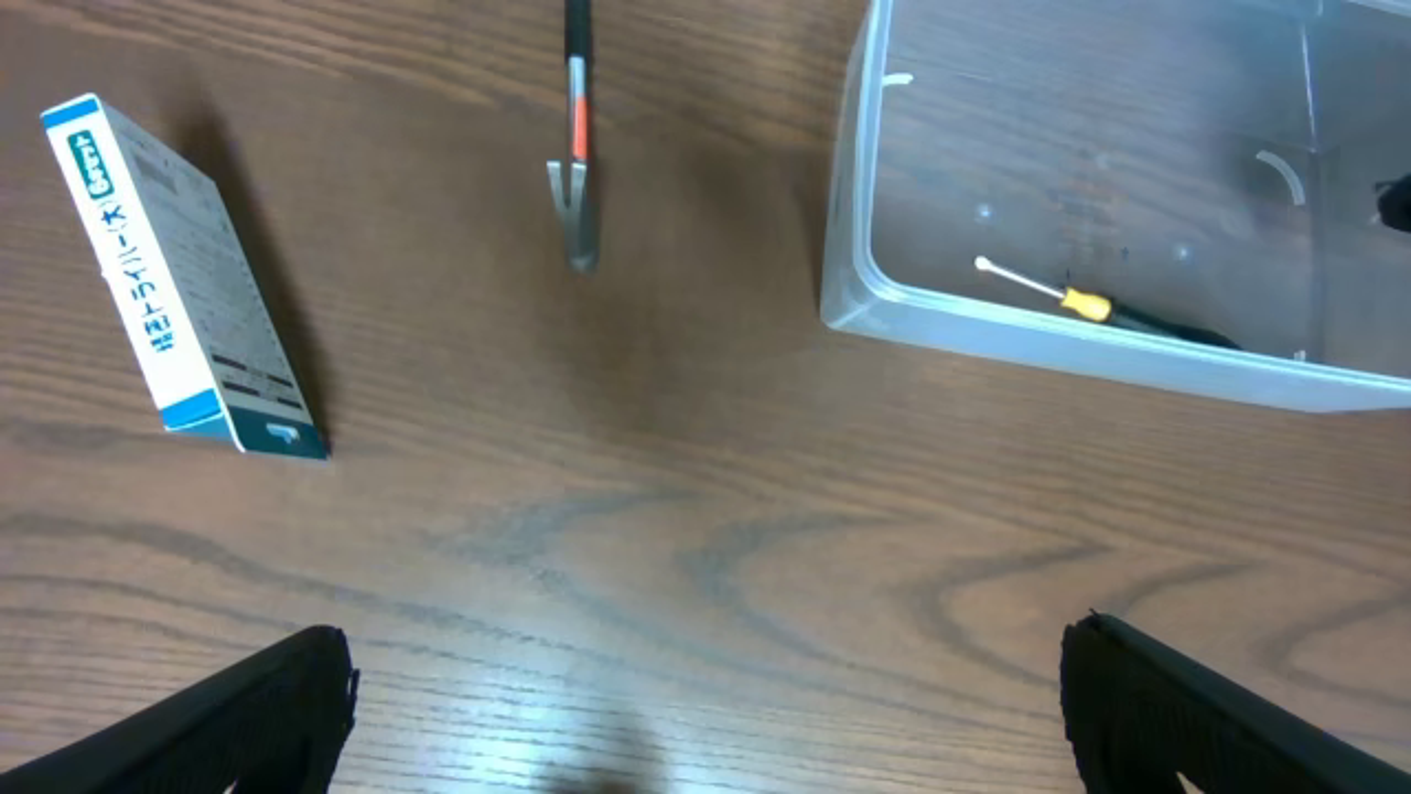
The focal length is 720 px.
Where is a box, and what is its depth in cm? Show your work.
Pixel: (173, 265)
Opposite edges: (106, 104), (250, 450)
Size in pixels = √((250 − 106)² + (450 − 104)²) = 375 px
Real size ≈ 14.6 cm
Depth = focal length × real size ÷ size in pixels = 720 × 14.6 ÷ 375 = 28.0 cm
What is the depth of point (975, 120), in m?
0.40
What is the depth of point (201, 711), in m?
0.07
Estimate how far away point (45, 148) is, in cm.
32.9
